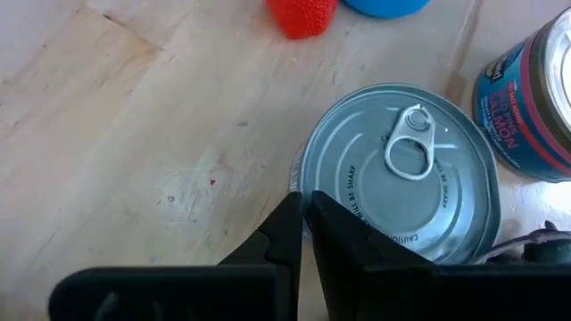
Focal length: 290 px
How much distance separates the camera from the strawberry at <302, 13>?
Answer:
around 5.5 inches
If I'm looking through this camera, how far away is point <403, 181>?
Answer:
around 4.9 inches
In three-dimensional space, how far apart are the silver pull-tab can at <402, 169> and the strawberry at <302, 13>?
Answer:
around 3.4 inches
